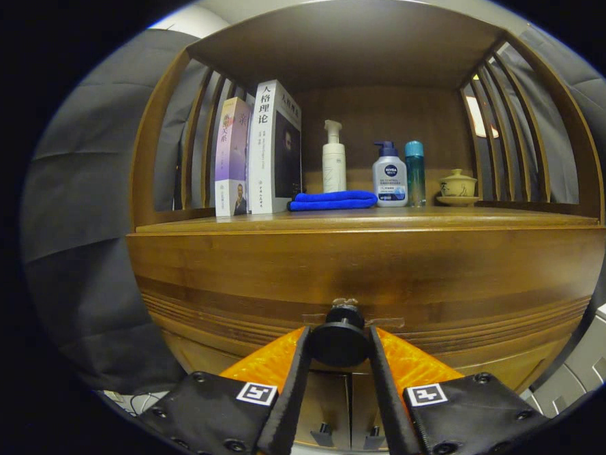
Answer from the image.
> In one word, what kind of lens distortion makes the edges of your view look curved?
Fisheye
> Checking: how far is the drawer at (369, 280) from my camera right now?
138 millimetres
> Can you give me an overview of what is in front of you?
I see a wooden cabinet with an open shelf that has slatted sides, and dark fabric hanging to the left. Upright books, bottles, a folded cloth and a small lidded cup are lined up on the shelf. My gripper's jaws reach in from the bottom of the view.
> Looking at this photo, what's the depth of the white pump bottle at (334, 159)?
387 millimetres
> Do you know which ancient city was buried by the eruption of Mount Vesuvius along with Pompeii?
Herculaneum
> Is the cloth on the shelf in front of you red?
No, it's blue.
> Camera-to-saucer at (458, 201) range?
338 millimetres
